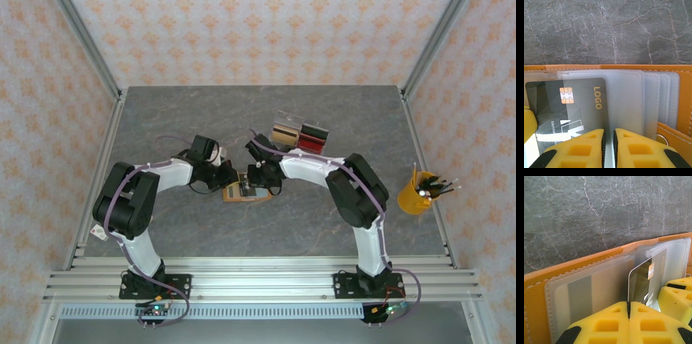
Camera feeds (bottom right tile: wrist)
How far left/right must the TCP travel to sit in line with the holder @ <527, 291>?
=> Laterally, the holder @ <527, 291> lies away from the gripper tips by 40 mm to the left.
